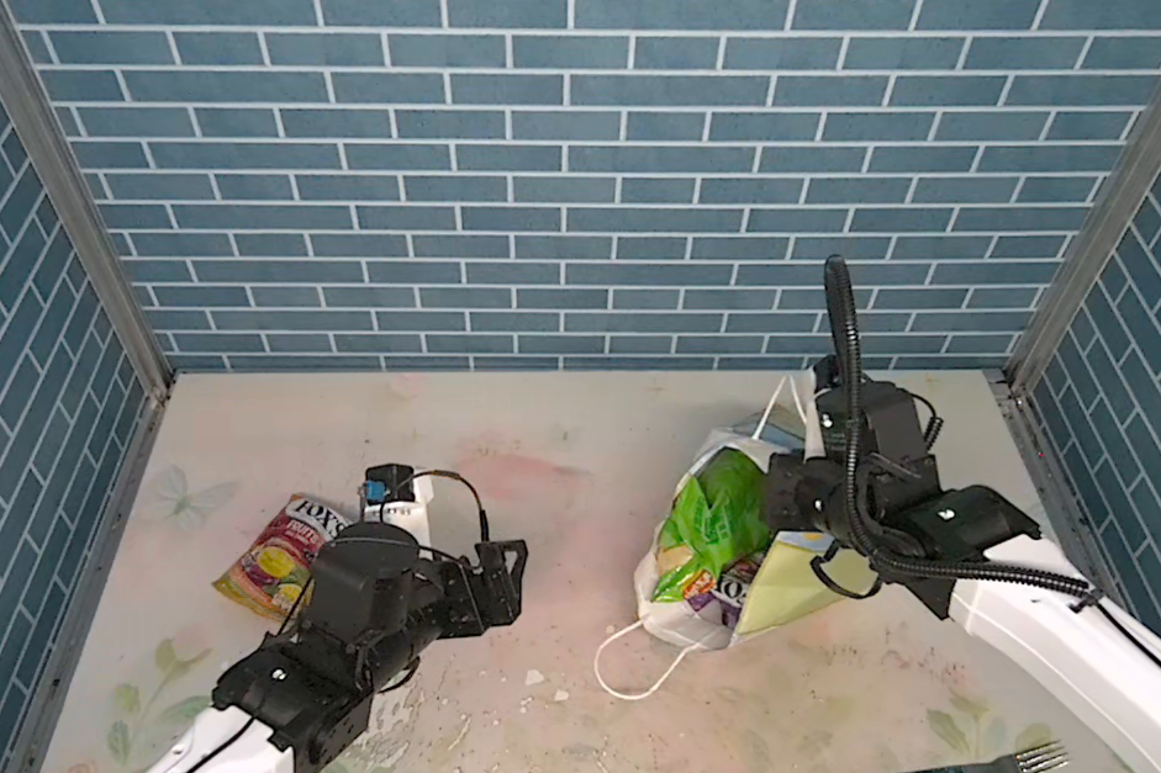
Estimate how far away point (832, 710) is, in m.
0.94
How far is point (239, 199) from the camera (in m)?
1.07
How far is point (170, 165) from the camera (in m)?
1.04
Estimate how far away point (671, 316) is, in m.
1.21
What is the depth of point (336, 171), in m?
1.05
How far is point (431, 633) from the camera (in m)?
0.70
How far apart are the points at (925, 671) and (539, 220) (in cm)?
67.3
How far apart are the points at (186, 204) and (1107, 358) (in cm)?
112.8
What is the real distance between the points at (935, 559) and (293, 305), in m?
0.90
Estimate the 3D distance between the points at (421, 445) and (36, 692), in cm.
51.3
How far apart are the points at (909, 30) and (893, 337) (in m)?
0.42
